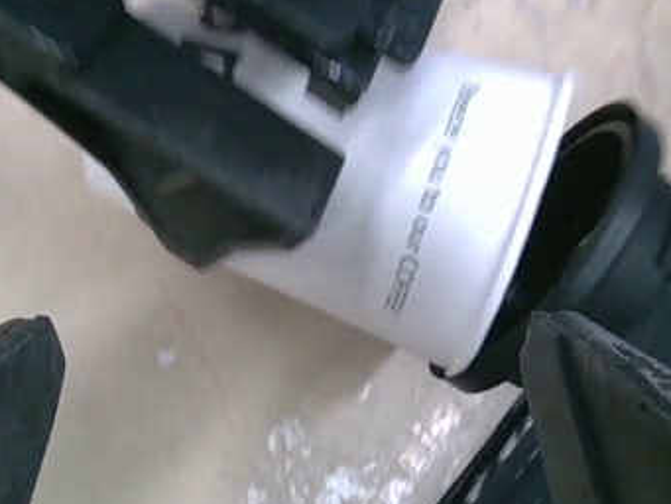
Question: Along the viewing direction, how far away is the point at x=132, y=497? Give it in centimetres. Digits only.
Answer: 25.6

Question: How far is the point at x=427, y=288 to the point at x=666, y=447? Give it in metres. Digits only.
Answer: 0.084

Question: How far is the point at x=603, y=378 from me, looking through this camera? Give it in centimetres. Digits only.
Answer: 11.7

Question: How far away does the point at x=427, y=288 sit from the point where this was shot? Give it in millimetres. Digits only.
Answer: 176

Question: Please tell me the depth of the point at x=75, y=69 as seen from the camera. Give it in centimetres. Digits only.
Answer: 14.1

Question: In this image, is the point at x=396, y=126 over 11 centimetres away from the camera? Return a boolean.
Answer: true

